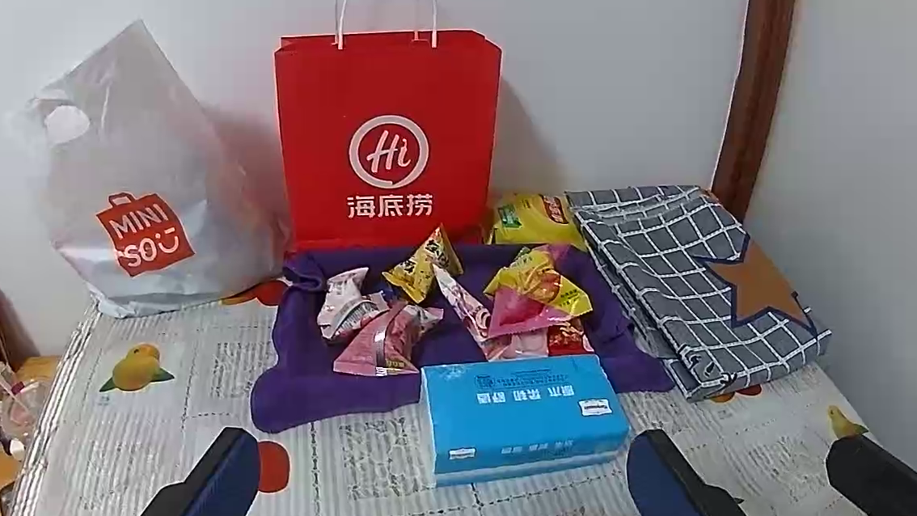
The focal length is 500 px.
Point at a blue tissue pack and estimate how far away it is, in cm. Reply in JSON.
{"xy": [522, 420], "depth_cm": 36.1}
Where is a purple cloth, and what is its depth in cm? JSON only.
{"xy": [300, 392], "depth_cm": 40.7}
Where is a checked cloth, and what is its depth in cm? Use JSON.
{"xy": [688, 287], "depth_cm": 56.5}
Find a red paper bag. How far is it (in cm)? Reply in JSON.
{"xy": [386, 141], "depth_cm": 50.5}
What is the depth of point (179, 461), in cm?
36.9
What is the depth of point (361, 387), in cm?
41.7
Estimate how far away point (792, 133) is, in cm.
60.8
